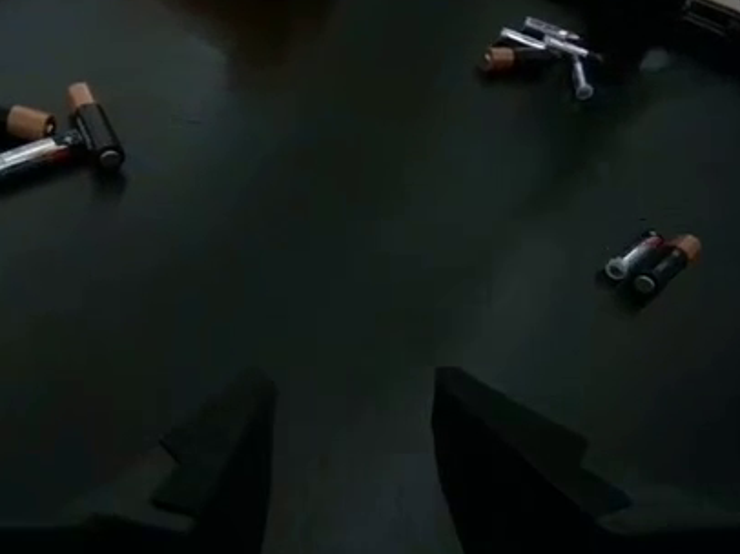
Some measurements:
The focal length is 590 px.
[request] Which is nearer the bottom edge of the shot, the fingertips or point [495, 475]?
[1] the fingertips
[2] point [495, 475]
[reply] 2
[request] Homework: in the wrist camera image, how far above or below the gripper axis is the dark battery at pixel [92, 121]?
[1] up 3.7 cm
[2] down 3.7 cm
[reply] 1
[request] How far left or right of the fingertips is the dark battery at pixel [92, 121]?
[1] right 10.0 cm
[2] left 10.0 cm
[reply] 2
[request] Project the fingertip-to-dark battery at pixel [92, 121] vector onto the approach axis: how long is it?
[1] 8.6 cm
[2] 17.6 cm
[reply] 2
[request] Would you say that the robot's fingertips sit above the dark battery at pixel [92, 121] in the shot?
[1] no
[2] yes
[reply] 1
